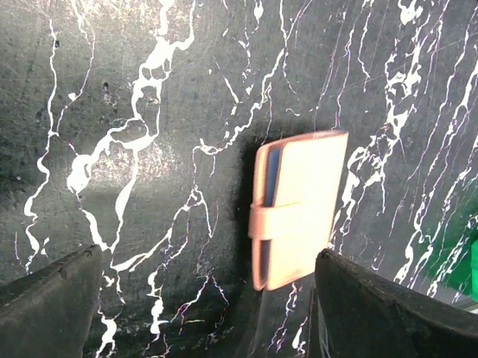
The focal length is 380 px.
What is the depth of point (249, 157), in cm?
24.4
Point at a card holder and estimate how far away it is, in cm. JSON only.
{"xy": [299, 162], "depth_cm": 24.0}
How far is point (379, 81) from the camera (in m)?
0.28
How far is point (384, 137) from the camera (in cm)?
31.0
